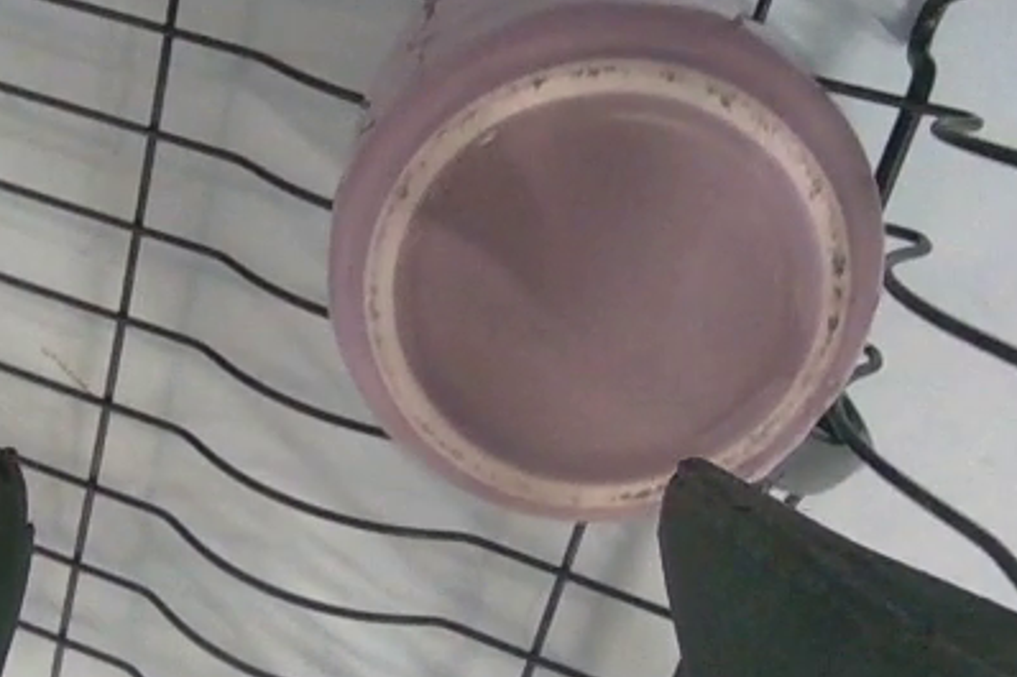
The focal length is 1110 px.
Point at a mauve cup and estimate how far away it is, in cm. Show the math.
Location: (611, 238)
Opposite edges: (433, 463), (754, 36)
Size in the image = √((754 − 433)² + (463 − 36)²) = 534 px
Actual size ≈ 7.9 cm
Depth = focal length × actual size ÷ size in the image = 1110 × 7.9 ÷ 534 = 16.4 cm
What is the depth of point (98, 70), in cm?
29.3
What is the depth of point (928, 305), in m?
0.257
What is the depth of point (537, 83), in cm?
15.1
